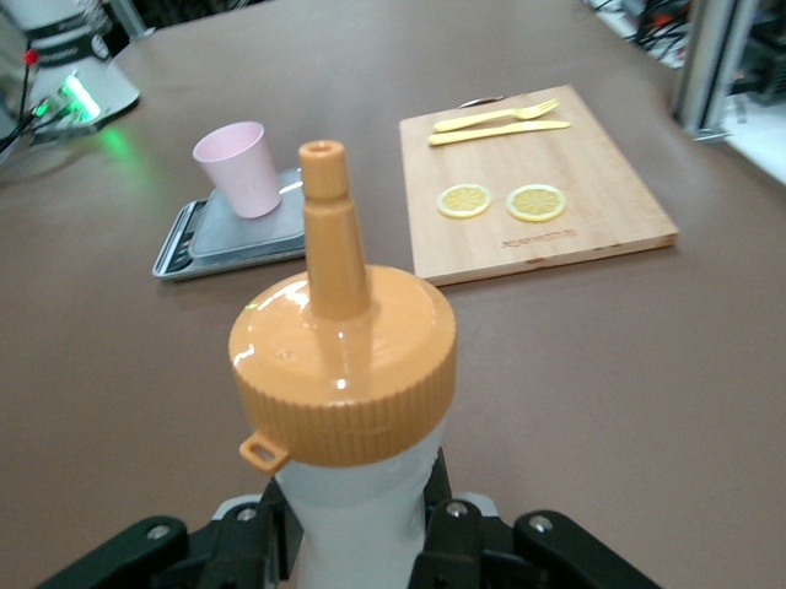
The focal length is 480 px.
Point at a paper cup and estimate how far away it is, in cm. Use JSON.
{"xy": [243, 174], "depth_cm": 48.6}
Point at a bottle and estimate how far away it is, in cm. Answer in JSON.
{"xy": [342, 352], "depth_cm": 9.6}
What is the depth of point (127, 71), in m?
1.25
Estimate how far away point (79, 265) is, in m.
0.62
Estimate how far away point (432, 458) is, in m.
0.12
